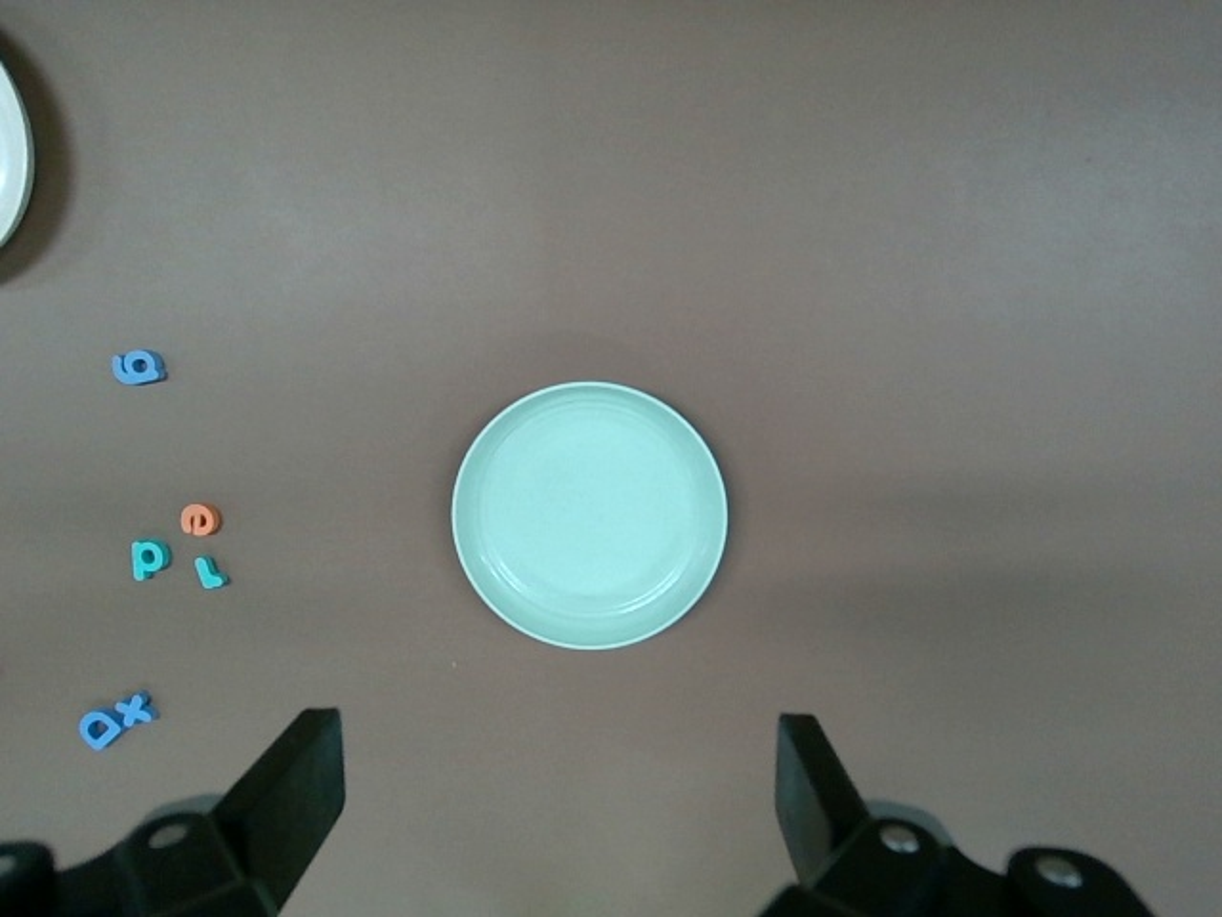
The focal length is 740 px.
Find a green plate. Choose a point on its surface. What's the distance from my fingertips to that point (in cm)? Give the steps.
Where the fingertips would meet: pixel (567, 730), depth ≈ 16.4 cm
Green plate: pixel (590, 518), depth ≈ 55.4 cm
Ahead = object depth - fingertip depth = 55.4 - 16.4 = 39.0 cm
Right of the fingertips ≈ -0.8 cm
Down from the fingertips ≈ -1.7 cm
Distance = √(ahead² + right² + down²) = √(39.0² + (-0.8)² + (-1.7)²) = 39.0 cm
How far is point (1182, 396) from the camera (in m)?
0.527
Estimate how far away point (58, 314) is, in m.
0.545
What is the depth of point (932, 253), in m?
0.516
